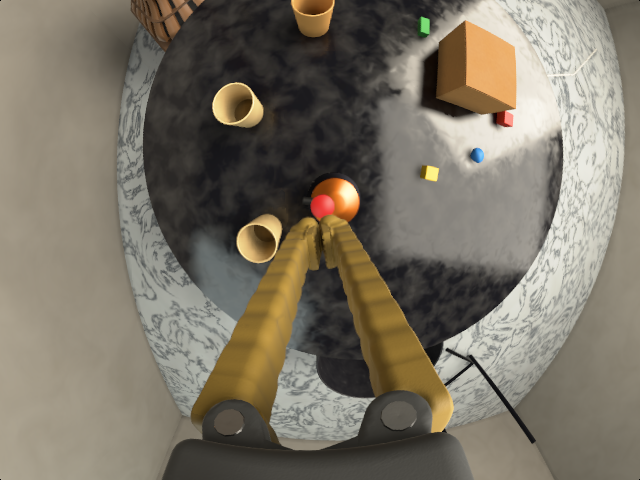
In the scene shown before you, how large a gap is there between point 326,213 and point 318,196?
0.028 m

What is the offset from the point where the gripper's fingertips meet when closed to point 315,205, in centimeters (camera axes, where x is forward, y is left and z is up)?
(12.3, 0.7, 4.9)

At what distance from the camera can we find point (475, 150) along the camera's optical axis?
0.401 meters

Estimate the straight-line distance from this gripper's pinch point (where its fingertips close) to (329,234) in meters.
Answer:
0.040

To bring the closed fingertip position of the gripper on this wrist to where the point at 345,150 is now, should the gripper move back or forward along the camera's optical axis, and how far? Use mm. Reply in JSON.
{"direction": "forward", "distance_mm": 193}

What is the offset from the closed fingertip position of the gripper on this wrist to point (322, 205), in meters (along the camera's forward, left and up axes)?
(0.121, -0.003, 0.049)

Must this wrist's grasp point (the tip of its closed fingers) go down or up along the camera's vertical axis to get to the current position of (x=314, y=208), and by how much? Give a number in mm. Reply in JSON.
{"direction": "up", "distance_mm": 45}

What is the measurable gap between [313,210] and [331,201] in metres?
0.030

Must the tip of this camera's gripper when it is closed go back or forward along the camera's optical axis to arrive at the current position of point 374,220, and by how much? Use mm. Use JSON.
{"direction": "forward", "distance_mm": 238}

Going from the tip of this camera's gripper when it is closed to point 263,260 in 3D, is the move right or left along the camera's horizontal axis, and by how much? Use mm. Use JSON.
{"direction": "left", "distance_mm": 97}

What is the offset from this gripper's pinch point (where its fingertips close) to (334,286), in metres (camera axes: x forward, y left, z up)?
(0.286, -0.031, -0.104)

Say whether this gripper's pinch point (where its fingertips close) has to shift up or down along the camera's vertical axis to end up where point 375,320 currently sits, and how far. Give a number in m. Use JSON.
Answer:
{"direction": "down", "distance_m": 0.034}

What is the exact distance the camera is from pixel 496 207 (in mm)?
460

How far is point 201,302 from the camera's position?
55.82 inches

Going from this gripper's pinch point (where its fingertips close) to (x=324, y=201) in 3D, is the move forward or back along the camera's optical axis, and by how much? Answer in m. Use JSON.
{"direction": "forward", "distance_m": 0.120}

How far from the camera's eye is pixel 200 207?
1.510 feet

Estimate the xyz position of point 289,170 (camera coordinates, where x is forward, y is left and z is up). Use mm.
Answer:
(439, 58, 131)

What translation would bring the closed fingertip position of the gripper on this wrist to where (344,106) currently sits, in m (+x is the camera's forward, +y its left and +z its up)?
(0.165, -0.045, 0.246)

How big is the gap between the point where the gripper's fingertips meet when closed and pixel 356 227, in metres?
0.254
